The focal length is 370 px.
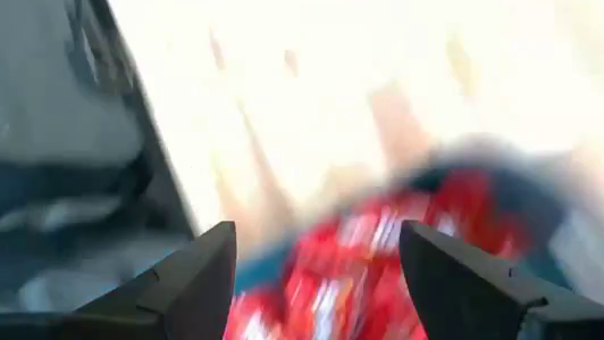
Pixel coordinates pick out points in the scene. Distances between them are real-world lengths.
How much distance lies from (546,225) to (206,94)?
28.6 centimetres

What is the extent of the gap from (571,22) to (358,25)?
0.463ft

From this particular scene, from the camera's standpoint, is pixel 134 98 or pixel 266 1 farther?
pixel 134 98

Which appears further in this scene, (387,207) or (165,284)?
(387,207)

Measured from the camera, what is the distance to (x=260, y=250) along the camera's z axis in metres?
0.33

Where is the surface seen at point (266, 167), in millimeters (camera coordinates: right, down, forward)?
(-31, -2, 317)

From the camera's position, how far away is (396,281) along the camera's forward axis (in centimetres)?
25.7

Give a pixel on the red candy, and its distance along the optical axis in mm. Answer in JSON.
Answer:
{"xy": [350, 298], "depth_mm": 269}

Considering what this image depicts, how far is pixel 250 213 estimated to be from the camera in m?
0.33

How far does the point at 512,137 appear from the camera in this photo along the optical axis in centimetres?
26.4

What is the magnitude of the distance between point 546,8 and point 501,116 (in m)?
0.07

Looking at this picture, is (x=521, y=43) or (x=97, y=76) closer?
(x=521, y=43)

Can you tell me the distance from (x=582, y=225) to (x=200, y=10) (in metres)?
0.34

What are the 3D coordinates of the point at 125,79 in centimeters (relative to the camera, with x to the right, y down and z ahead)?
(-16.6, -8.5, 34.0)

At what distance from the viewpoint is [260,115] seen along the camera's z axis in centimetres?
31.5

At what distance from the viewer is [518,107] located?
0.26m

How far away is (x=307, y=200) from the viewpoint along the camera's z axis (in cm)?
31.0

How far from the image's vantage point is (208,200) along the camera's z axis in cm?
33.7
